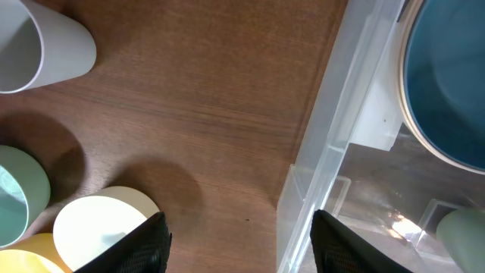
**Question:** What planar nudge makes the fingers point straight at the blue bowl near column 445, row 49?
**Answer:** Right 0.192 metres; up 0.045 metres

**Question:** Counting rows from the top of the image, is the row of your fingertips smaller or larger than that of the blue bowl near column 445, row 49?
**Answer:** Larger

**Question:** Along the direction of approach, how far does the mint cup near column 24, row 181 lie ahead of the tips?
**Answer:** 0.143 metres

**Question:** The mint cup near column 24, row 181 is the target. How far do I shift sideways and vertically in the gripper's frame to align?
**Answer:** Left 0.235 metres; down 0.087 metres

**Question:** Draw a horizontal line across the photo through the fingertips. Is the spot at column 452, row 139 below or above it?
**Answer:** Above

